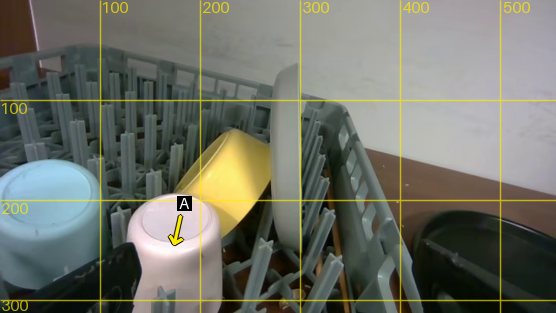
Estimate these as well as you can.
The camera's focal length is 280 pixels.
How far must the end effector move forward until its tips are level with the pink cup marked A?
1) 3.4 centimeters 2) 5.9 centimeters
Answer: 2)
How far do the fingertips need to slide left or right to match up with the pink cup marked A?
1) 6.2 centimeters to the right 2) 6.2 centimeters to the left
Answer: 2)
